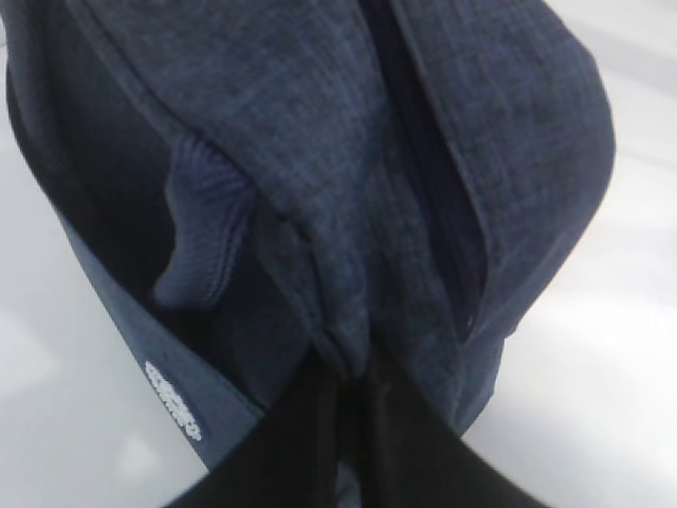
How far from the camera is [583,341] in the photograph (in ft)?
0.89

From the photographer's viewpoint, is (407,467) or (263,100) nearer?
(407,467)

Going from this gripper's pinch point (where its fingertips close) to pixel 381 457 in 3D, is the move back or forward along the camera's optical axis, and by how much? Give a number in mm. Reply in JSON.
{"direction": "back", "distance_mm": 48}

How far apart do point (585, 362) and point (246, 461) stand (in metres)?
0.24

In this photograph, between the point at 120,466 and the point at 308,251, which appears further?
the point at 120,466

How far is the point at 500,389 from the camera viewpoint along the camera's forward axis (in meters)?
0.26

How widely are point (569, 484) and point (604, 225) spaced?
0.499ft

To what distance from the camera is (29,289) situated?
263 millimetres

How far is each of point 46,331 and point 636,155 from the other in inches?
14.38

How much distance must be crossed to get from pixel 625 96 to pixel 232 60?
371mm

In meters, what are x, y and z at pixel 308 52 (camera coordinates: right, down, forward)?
(-0.006, -0.034, 0.097)

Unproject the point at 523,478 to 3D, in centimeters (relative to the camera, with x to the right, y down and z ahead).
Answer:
(8.2, 10.7, 23.4)

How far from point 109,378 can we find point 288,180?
19.4 cm

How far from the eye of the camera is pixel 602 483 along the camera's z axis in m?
0.24

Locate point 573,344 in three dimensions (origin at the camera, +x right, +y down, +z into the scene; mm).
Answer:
(122, 55, 271)

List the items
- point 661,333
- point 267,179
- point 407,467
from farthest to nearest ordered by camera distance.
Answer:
point 661,333, point 267,179, point 407,467

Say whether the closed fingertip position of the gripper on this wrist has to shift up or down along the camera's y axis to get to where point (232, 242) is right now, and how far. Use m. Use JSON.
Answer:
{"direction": "up", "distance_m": 0.031}

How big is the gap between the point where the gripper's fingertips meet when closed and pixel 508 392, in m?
0.16

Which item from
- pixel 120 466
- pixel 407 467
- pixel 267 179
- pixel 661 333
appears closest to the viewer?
pixel 407 467

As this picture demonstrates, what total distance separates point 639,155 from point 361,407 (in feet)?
1.09

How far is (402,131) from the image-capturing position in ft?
0.35

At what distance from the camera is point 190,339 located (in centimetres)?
13.3

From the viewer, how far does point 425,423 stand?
81 millimetres

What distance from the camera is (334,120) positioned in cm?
9.7

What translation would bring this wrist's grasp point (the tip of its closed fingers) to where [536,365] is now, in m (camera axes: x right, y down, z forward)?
(0.098, 0.033, 0.143)

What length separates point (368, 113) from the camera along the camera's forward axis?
0.10m

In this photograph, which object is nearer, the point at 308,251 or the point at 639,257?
the point at 308,251
